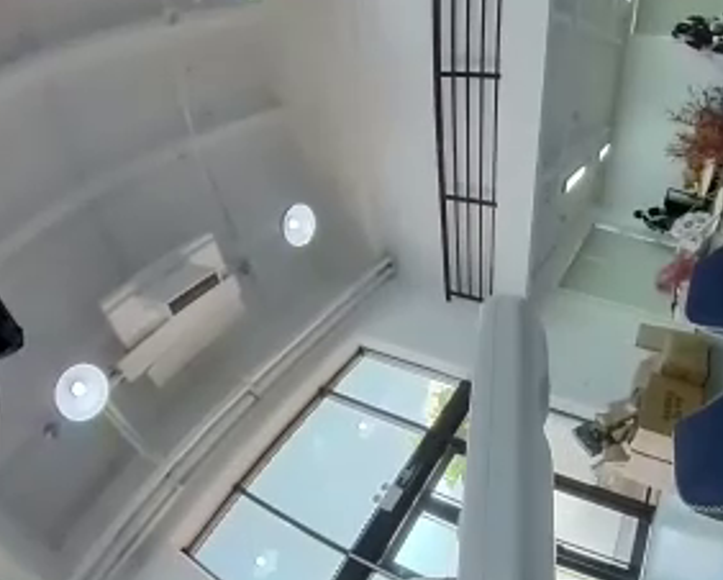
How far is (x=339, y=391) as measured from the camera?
5204mm

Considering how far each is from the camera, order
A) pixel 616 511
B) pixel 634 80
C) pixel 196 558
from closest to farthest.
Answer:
pixel 616 511, pixel 196 558, pixel 634 80

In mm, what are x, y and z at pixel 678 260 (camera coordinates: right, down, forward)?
(4700, -750, 4743)

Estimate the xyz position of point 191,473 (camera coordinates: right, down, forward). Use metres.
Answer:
(-2.133, 1.996, 4.411)

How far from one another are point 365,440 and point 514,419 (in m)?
4.643

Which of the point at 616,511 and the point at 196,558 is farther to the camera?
the point at 196,558

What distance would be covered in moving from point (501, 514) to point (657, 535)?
3.960 meters

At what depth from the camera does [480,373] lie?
0.110 metres

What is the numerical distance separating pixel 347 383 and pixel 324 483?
148.7 centimetres

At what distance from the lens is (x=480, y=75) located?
159.36 inches

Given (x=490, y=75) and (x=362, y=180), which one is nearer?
(x=490, y=75)

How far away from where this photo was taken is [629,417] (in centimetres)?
287.6

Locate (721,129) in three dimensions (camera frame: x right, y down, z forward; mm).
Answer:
(790, -456, 670)

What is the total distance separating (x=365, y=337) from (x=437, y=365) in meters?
1.191

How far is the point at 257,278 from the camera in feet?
18.079

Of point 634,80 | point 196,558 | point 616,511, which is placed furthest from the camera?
point 634,80

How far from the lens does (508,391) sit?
4.03 inches

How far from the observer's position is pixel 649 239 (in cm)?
559.7

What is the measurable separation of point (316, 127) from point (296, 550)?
514.3 centimetres

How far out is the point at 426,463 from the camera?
12.828ft

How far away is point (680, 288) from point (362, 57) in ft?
17.466

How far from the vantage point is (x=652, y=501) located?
267.7cm
